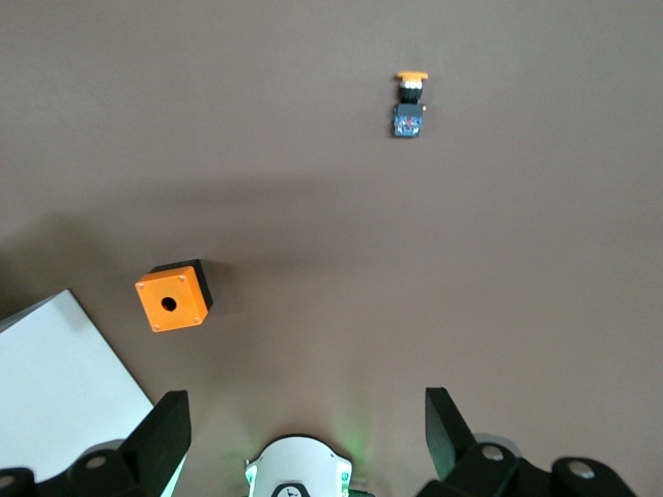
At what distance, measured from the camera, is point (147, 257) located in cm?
59.2

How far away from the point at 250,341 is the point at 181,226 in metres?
0.208

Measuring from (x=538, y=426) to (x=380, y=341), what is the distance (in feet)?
1.086

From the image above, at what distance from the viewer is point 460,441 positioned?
0.114 m

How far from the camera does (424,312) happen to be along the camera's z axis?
2.042 feet

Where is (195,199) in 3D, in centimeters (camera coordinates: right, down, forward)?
(-19.5, -7.2, 56.5)

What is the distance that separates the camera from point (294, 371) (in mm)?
655

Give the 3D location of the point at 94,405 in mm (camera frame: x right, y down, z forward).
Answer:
(-334, 217, 555)

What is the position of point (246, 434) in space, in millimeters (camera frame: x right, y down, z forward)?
(-153, 323, 697)

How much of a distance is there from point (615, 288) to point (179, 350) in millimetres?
690

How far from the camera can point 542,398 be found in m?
0.676

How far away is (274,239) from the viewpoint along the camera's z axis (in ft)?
1.917

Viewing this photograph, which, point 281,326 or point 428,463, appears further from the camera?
point 428,463

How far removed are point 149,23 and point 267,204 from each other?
0.267 m

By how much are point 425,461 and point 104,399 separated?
54.3 cm

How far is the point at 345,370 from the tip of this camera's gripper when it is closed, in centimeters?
51.1

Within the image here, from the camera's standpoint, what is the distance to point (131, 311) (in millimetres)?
619

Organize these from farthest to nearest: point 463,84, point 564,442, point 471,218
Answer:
point 564,442, point 471,218, point 463,84

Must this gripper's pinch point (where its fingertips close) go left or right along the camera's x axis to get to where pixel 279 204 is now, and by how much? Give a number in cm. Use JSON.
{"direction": "left", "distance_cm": 6.6}

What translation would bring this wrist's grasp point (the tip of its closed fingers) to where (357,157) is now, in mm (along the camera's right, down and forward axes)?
(44, -186, 383)

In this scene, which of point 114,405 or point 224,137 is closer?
point 224,137

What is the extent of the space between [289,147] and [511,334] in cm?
44.9

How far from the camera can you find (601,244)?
1.929 ft

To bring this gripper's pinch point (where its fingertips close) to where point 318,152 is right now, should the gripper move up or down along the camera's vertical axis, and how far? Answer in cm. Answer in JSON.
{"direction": "up", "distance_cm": 19.2}

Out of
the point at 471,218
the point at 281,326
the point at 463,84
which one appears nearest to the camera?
the point at 463,84

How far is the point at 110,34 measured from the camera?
497 millimetres

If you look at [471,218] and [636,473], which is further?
[636,473]
